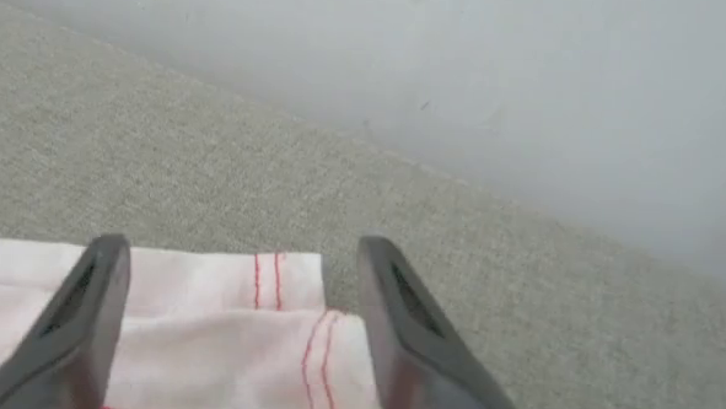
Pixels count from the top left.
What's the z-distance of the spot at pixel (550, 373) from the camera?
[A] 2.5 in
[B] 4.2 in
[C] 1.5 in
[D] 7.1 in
D
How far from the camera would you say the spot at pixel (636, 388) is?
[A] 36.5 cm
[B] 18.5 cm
B
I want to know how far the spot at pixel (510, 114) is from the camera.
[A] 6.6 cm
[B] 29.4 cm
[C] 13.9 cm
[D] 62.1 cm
B
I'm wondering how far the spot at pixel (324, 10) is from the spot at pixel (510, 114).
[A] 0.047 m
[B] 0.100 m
B
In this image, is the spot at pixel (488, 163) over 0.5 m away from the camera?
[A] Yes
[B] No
B
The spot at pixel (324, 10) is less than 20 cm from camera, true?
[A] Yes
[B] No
B
